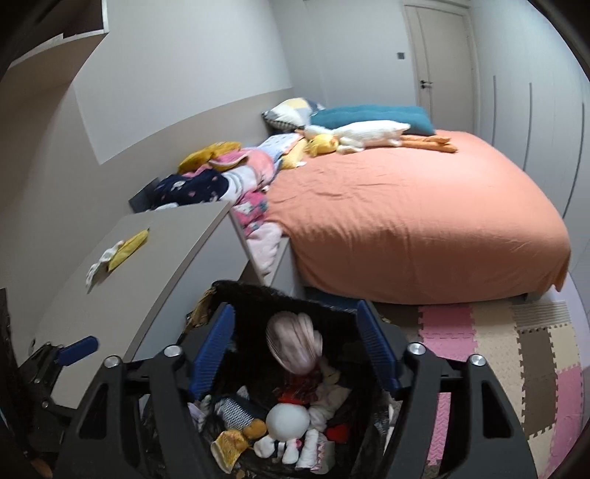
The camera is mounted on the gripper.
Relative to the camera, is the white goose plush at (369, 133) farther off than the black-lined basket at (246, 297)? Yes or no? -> Yes
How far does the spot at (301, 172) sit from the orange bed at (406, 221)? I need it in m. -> 0.690 meters
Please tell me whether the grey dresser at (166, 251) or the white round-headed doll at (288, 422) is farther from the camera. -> The grey dresser
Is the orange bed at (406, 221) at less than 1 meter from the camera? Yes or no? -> Yes
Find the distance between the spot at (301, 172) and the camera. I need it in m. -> 1.247 meters
